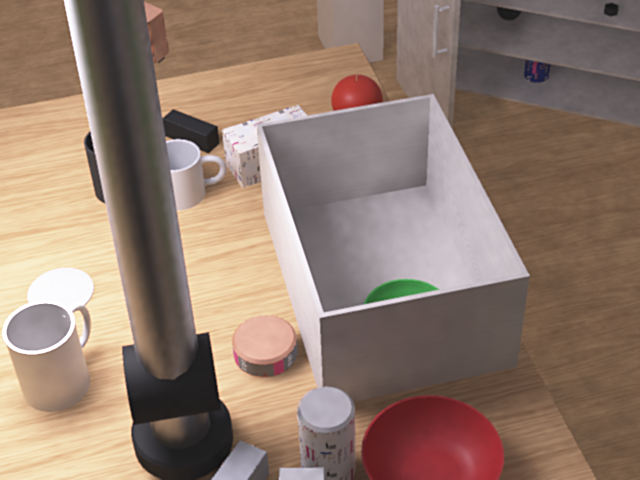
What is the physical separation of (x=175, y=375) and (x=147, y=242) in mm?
186

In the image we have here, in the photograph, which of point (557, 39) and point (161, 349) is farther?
point (557, 39)

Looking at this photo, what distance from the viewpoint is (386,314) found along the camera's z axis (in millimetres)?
1354

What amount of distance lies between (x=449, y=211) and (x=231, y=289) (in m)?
0.334

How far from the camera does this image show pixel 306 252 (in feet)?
5.409

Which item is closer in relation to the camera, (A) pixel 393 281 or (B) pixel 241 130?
(A) pixel 393 281

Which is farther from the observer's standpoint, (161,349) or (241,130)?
(241,130)

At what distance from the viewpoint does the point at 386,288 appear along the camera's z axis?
1.558 metres

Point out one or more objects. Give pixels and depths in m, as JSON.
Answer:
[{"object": "coaster", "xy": [62, 287], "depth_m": 1.611}]

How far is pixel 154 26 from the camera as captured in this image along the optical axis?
52.42 inches

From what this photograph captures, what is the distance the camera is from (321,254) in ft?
5.396

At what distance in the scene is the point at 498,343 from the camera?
4.734 ft

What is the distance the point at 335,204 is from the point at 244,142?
0.549 feet

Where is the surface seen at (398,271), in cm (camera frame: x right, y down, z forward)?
(11.1, 4.5, 161.5)

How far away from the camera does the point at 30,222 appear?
1718 mm

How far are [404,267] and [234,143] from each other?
1.080 feet

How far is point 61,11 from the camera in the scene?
335.3cm

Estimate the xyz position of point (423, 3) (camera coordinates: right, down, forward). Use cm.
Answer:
(24.7, -56.4, 271.4)
